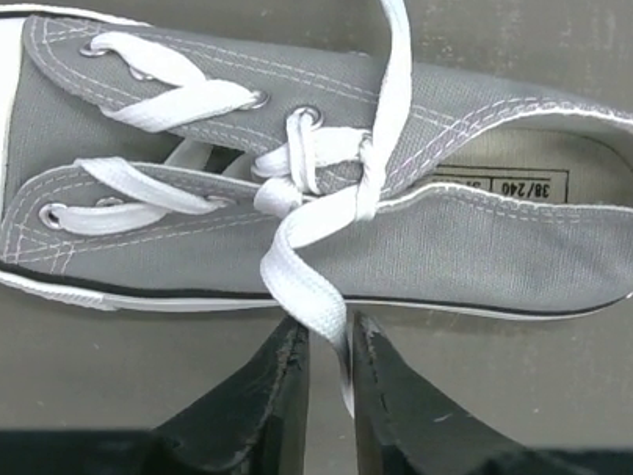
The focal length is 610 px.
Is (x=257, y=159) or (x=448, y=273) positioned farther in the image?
(x=448, y=273)

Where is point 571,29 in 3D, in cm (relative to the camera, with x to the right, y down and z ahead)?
(9.1, -7.4, 21.8)

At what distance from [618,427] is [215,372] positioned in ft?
0.474

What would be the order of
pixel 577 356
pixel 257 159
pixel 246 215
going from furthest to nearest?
pixel 577 356 → pixel 246 215 → pixel 257 159

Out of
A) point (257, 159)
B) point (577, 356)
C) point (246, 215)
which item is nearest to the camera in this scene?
point (257, 159)

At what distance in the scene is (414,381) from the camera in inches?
3.97

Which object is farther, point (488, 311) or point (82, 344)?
point (82, 344)

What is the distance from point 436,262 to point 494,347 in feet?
0.178

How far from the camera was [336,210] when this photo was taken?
0.477ft

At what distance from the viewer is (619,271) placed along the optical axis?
0.170 m

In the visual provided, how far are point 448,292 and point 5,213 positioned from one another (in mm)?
131

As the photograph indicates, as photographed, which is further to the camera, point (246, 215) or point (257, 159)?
point (246, 215)

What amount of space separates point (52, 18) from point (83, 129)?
0.126 ft

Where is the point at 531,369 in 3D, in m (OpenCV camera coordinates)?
(0.076, 0.047, 0.214)

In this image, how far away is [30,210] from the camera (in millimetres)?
176

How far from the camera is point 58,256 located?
18.4 centimetres

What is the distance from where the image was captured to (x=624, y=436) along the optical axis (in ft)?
0.700

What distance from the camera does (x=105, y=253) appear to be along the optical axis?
0.605ft

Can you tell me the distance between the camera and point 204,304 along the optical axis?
7.70 inches

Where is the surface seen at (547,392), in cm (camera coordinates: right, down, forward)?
(8.2, 5.5, 21.4)

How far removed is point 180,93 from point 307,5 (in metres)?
0.082

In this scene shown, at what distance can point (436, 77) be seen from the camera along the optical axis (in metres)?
0.159

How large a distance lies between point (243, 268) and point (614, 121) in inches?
4.32
